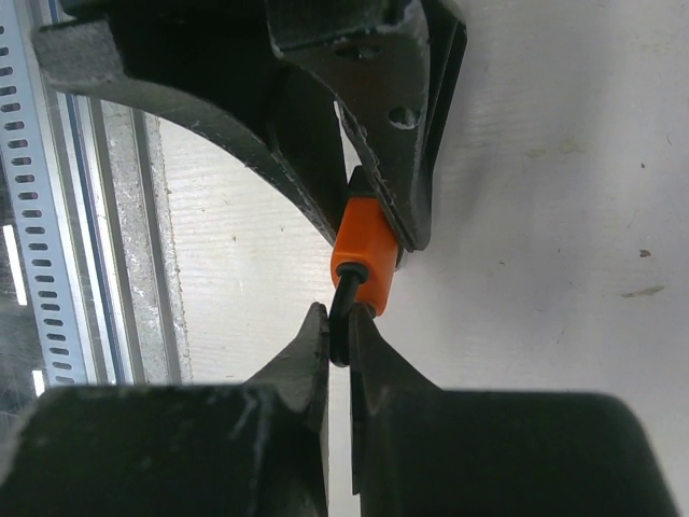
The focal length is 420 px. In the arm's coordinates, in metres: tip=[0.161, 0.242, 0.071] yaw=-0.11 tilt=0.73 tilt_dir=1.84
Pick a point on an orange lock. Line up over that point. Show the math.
Orange lock: at (367, 242)
Spot straight below the gripper: (382, 273)
Error right in the image ~ 0.008 m, after correcting for the viewing angle (in raw pixels, the point is left of the landing spot)
Error up in the image ~ 0.024 m
Image right, in the arm's axes = (cos(yaw), sin(yaw)) = (cos(-0.11), sin(-0.11)) = (0.994, -0.110)
Image up, in the arm's axes = (-sin(yaw), cos(yaw)) = (0.110, 0.994)
Move = error right * image right + error up * image up = 0.008 * (0.994, -0.110) + 0.024 * (0.110, 0.994) = (0.011, 0.023) m
New position = tip + move = (0.161, 0.242) + (0.011, 0.023) = (0.172, 0.265) m
Distance to move = sqrt(0.011**2 + 0.023**2) = 0.025 m
Lined up before the move (within 0.02 m)? 0.025 >= 0.02, so no
